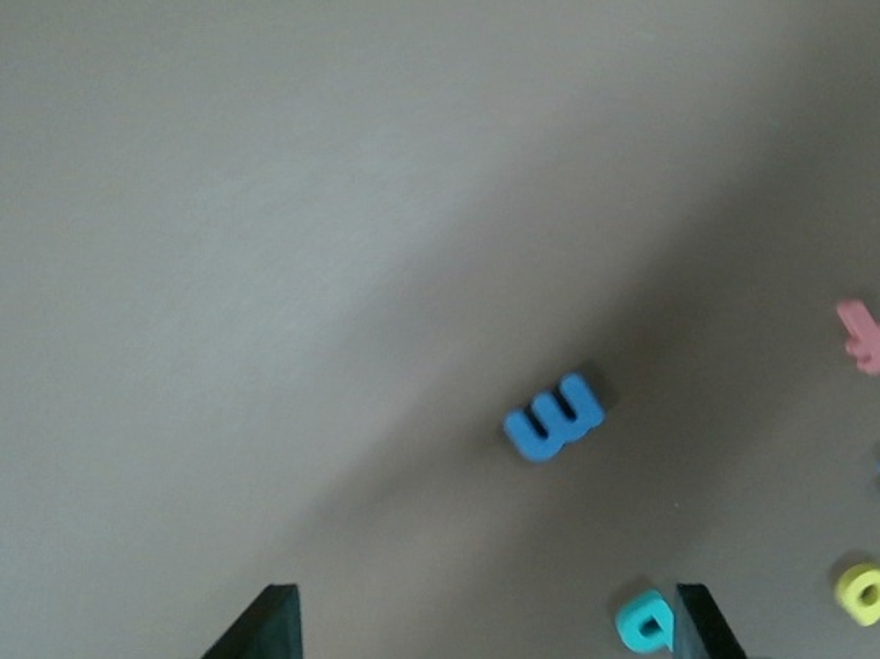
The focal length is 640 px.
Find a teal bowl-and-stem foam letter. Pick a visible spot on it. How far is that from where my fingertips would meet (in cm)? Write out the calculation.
Where the fingertips would meet: at (488, 598), depth ≈ 16.4 cm
Teal bowl-and-stem foam letter: at (645, 620), depth ≈ 28.2 cm
Ahead = object depth − fingertip depth = 28.2 − 16.4 = 11.8 cm
Right of the fingertips ≈ 6.2 cm
Down from the fingertips ≈ 5.5 cm
Straight-line distance = √(ahead² + right² + down²) = √(11.8² + 6.2² + 5.5²) = 14.4 cm
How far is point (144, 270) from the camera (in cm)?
23.6
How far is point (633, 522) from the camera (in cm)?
27.6
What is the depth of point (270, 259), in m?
0.240
